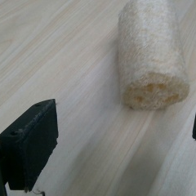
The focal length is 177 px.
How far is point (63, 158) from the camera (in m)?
0.124
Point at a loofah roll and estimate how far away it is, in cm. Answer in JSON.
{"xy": [151, 57], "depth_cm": 10.8}
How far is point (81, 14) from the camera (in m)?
0.196
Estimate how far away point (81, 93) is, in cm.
14.9
